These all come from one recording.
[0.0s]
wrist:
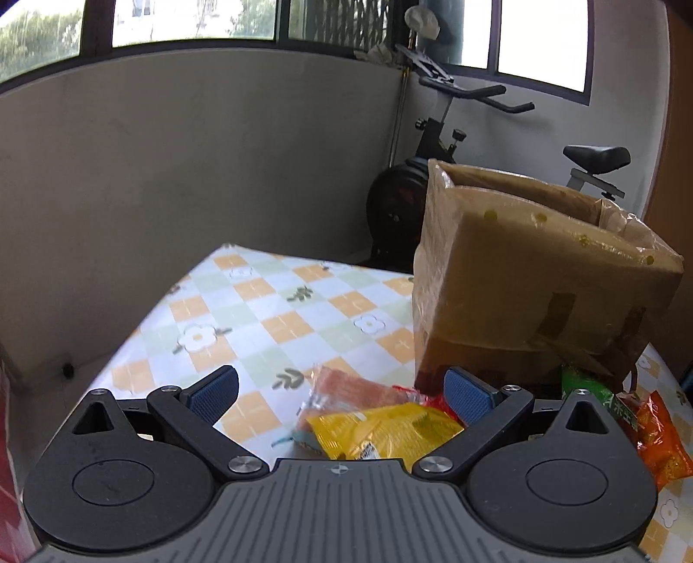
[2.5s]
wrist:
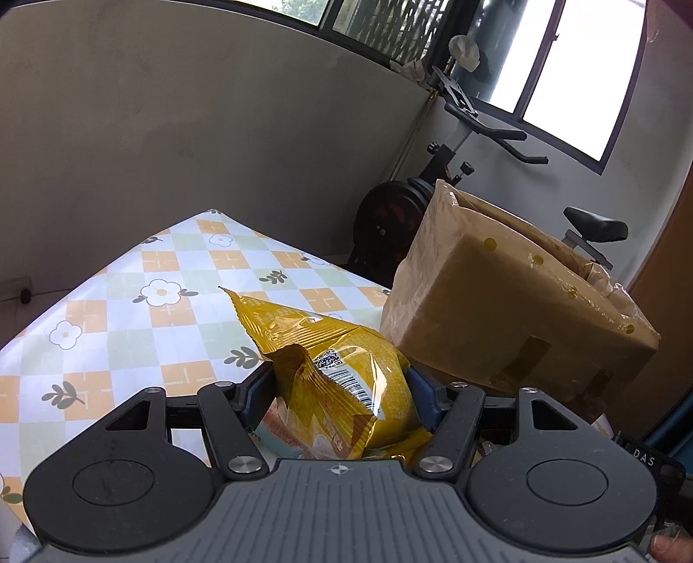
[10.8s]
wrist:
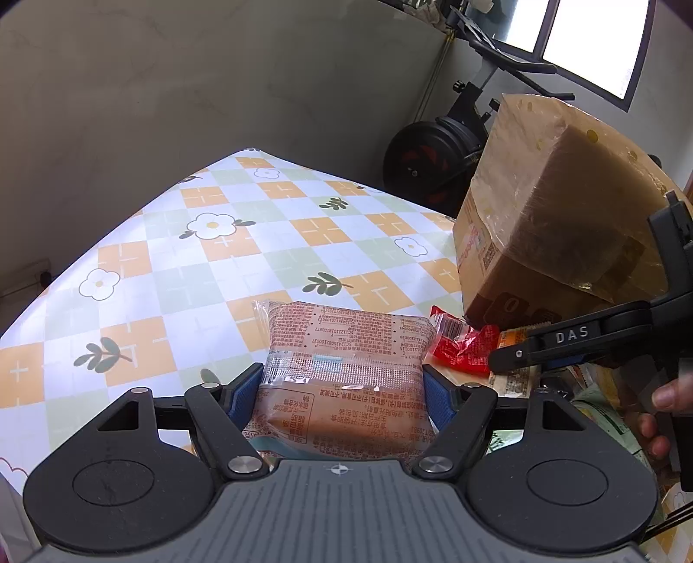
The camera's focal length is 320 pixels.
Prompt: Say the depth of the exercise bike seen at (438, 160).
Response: Looks like 3.9 feet.

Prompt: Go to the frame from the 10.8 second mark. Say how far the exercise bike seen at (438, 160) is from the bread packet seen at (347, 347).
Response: I get 4.0 feet.

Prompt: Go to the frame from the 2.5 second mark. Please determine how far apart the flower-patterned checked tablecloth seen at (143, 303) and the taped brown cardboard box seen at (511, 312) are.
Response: Roughly 1.3 feet in a straight line.

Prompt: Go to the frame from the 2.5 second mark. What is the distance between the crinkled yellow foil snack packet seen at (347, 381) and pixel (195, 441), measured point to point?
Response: Looks like 0.6 feet.

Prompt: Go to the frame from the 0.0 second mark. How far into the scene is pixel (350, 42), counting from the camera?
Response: Maybe 4.4 feet.

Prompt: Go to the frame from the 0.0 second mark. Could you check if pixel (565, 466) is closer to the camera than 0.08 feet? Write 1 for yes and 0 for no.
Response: 0

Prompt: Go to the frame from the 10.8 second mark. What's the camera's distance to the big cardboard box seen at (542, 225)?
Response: It's about 0.7 feet away.

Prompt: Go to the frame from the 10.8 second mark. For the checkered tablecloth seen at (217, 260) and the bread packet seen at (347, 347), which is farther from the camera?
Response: The farther one is the checkered tablecloth.

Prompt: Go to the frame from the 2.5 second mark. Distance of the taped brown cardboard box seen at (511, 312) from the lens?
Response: Maybe 0.8 feet.

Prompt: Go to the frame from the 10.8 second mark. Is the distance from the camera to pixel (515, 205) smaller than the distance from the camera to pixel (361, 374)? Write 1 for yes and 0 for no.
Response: 0

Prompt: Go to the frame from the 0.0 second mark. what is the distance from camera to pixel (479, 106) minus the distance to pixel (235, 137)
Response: Roughly 0.7 feet farther from the camera.

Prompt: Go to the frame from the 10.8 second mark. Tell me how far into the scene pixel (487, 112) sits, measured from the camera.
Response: Around 3.3 feet.

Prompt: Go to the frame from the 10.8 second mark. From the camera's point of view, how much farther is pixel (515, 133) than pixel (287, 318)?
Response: Around 0.4 feet, I think.

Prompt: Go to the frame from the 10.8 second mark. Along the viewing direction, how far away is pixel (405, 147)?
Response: Roughly 4.2 feet.

